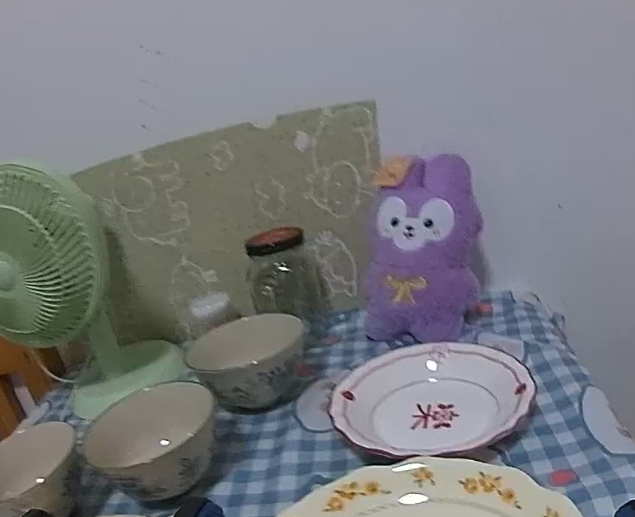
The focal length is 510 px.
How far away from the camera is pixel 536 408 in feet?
1.328

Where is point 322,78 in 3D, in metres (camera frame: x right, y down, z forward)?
(-0.002, -0.228, 0.618)

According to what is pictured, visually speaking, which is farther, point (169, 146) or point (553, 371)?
point (169, 146)

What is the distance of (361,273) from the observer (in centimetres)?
68.3

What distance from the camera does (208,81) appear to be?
0.630 meters

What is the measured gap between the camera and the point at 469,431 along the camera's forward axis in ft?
1.266

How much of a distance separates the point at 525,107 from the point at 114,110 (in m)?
0.541

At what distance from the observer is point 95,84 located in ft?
2.098

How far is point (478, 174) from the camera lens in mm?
630

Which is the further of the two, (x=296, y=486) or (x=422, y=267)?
(x=422, y=267)

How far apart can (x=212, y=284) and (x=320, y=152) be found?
0.233 m

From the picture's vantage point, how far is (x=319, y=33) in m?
0.601

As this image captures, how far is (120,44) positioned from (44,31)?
0.141m

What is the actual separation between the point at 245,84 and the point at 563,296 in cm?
52.4

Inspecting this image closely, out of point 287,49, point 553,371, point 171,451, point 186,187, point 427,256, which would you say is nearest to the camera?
point 171,451

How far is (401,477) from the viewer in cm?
32.2

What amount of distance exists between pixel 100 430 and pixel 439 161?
465 mm

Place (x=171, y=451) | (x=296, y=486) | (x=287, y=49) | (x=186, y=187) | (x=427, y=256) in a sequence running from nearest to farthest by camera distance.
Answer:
(x=171, y=451)
(x=296, y=486)
(x=427, y=256)
(x=287, y=49)
(x=186, y=187)

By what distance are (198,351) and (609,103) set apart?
597mm

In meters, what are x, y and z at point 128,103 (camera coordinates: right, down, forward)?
(-0.264, -0.220, 0.645)

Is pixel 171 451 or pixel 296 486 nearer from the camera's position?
pixel 171 451

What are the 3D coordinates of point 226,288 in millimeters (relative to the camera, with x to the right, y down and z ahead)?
(-127, 38, 707)

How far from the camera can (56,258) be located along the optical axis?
18.58 inches
